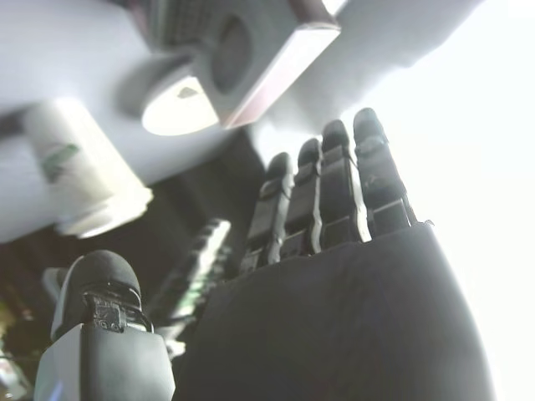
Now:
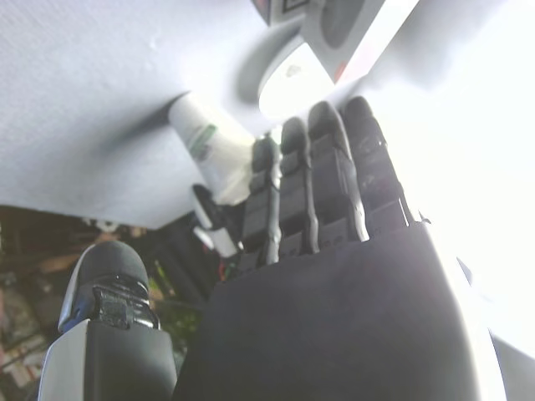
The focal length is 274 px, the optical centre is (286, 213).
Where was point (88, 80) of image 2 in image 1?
out of view
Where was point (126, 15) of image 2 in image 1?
out of view
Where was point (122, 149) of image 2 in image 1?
out of view
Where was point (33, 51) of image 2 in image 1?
out of view
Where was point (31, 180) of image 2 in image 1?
out of view
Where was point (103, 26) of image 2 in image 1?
out of view
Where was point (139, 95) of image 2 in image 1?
out of view
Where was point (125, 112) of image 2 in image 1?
out of view
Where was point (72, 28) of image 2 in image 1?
out of view
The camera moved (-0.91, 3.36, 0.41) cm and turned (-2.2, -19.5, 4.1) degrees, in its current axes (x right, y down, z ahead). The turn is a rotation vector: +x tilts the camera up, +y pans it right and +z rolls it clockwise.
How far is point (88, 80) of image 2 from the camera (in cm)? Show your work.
Match in image 1: out of view, so can't triangulate
Depth ~ 22.4 cm
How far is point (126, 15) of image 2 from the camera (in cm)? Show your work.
Match in image 1: out of view, so can't triangulate
Depth ~ 19.4 cm
